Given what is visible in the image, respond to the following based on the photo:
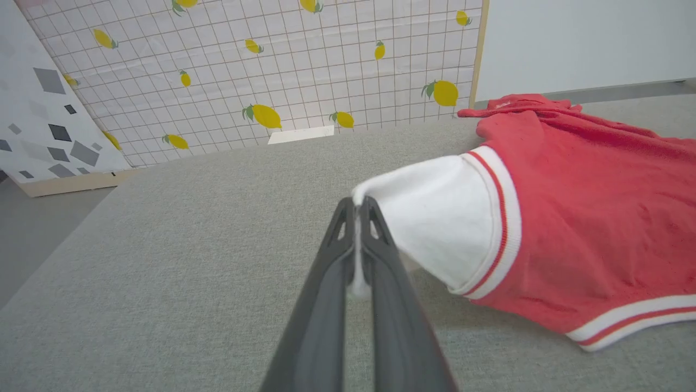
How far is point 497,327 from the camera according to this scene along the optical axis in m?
0.159

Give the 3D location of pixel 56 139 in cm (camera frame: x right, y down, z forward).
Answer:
(-103.6, -16.7, 89.1)

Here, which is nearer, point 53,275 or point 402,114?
point 53,275

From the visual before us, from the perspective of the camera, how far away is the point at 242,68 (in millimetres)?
779

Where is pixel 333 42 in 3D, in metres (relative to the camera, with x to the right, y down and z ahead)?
(-0.040, -0.407, 0.746)

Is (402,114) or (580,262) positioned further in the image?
(402,114)

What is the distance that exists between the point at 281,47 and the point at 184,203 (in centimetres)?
60.9

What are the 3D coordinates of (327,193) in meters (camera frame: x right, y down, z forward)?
(-0.020, 0.007, 0.277)

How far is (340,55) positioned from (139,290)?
2.429 feet

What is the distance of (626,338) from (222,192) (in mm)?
359

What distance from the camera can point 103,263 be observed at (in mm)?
251

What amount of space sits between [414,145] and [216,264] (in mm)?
255

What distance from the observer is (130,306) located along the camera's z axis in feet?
0.678

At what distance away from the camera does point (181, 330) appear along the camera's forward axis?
0.186 meters

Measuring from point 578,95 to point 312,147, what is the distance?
1.267 meters

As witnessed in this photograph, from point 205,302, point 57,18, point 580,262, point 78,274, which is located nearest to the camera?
point 580,262

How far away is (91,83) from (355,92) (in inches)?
32.20

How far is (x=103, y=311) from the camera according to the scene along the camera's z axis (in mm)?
208

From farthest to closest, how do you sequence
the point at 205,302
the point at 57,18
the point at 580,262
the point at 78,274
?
the point at 57,18 → the point at 78,274 → the point at 205,302 → the point at 580,262

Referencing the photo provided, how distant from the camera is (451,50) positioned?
0.770 meters

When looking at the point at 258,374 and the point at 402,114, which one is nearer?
the point at 258,374

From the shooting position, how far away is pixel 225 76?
79.2 centimetres

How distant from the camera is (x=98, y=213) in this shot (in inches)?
13.25
